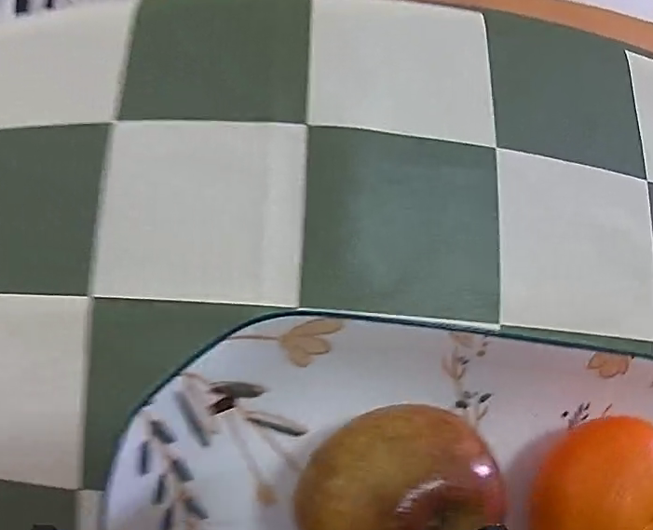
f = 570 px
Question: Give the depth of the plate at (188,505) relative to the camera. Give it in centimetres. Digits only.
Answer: 18.2

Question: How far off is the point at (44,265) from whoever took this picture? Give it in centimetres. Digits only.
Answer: 20.9

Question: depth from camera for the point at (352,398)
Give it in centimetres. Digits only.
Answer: 19.6

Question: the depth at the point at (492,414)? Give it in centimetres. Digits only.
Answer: 20.0

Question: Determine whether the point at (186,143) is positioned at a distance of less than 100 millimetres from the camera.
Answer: no

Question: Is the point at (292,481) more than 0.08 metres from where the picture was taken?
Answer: yes

